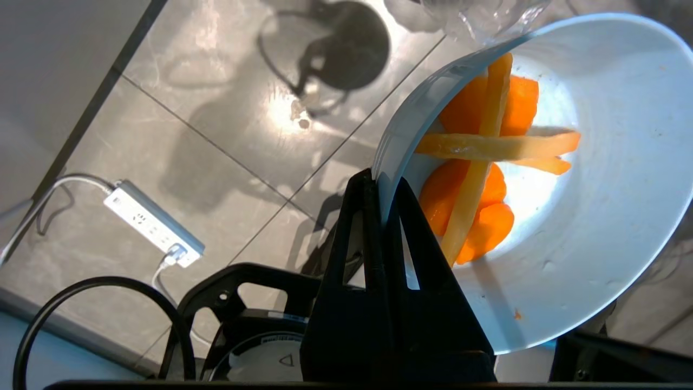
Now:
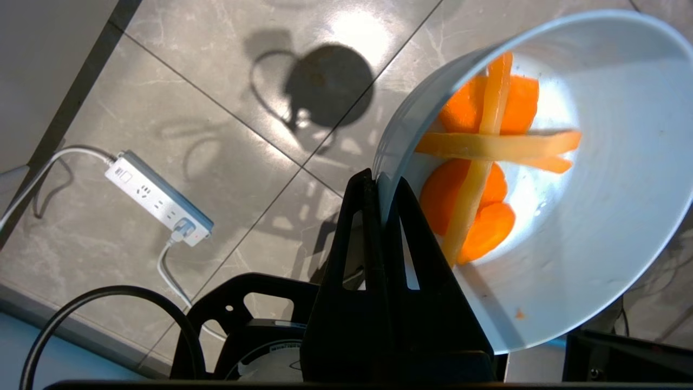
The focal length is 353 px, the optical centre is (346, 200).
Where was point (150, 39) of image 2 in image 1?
[146, 81]
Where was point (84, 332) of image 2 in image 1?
[84, 334]
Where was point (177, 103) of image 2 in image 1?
[171, 139]
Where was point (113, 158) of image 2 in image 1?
[111, 186]
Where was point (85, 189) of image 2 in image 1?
[85, 212]
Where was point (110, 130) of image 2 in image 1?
[108, 161]
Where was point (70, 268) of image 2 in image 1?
[71, 280]
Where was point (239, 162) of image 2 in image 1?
[229, 194]
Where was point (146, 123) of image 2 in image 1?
[142, 156]
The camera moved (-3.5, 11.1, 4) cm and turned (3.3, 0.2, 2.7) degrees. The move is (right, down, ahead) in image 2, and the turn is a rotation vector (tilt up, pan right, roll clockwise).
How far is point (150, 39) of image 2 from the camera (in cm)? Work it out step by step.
Same point in image 1: (146, 81)
Lens distortion: small
Without the rotation = (146, 81) rotated by (-3.3, -0.2, -2.7) degrees = (143, 112)
Parallax in y = 112 - 39 = 73 px
Pixels from centre = 112 - 200 = -88 px
Depth = (focal length × move down - pixels from centre × move ahead) / parallax = (353 × 11.1 - (-88) × 4) / 73 = (3918.3 - (-352)) / 73 = 4270.3 / 73 = 58.5 cm
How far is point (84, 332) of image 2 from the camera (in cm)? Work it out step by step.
Same point in image 1: (84, 334)
Lens distortion: small
Without the rotation = (84, 334) rotated by (-3.3, -0.2, -2.7) degrees = (83, 371)
Parallax in y = 371 - 332 = 39 px
Pixels from centre = 371 - 200 = 171 px
Depth = (focal length × move down - pixels from centre × move ahead) / parallax = (353 × 11.1 - 171 × 4) / 39 = (3918.3 - 684) / 39 = 3234.3 / 39 = 82.9 cm
